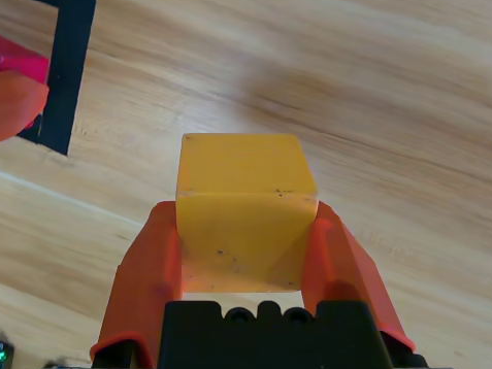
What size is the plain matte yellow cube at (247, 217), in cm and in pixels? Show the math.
Real size ≈ 5.4 cm
Edges: (247, 134), (247, 291)
Size in the image = 291 - 134 = 157 px
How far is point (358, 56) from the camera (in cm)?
20.6
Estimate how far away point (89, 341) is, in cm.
30.9
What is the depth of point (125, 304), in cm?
9.6
